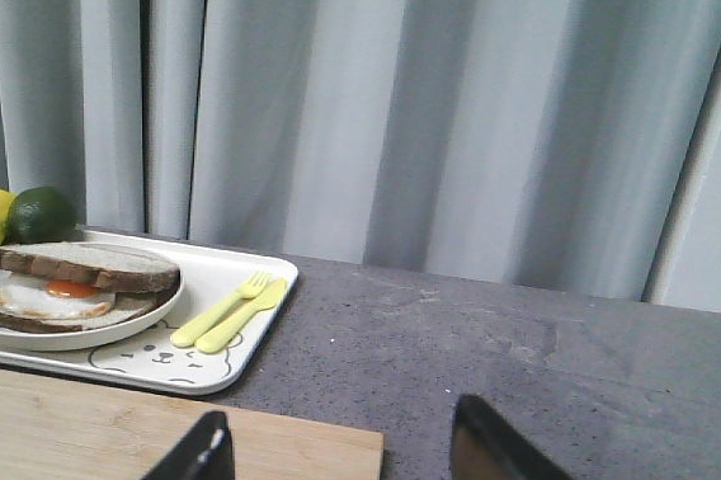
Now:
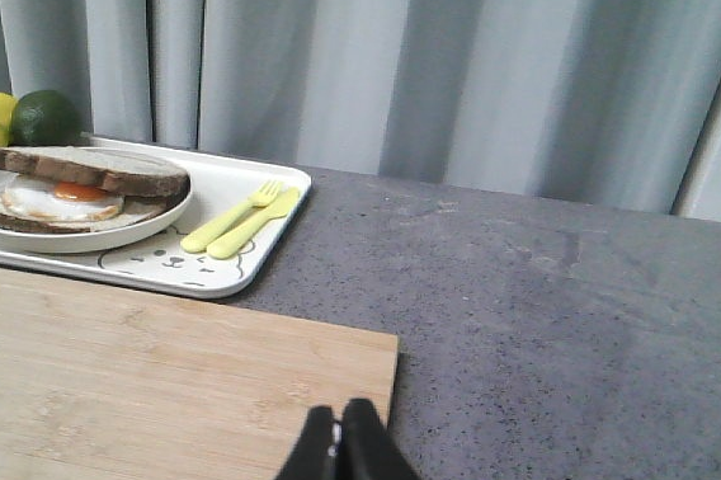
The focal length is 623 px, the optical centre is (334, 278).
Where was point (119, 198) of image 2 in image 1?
[111, 295]
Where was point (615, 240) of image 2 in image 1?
[590, 329]
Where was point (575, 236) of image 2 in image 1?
[553, 325]
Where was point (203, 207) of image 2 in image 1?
[193, 300]
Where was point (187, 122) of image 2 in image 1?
[178, 213]
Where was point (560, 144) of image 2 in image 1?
[535, 235]
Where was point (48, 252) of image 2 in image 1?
[40, 350]
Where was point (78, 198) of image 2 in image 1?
[71, 295]
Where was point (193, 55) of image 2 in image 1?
[186, 152]
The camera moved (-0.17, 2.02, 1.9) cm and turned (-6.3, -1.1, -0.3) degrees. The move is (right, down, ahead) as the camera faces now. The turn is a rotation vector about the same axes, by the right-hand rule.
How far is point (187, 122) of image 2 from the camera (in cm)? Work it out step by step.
Same point in image 1: (178, 213)
Lens distortion: small
Without the rotation = (178, 213) rotated by (6.3, 1.1, 0.3) degrees = (189, 142)
Parallax in y = 142 - 122 = 20 px
Pixels from centre = 142 - 278 = -136 px
Depth = (focal length × move down - pixels from centre × move ahead) / parallax = (623 × 2.02 - (-136) × 1.9) / 20 = (1258.46 - (-258.4)) / 20 = 1516.86 / 20 = 75.8 cm
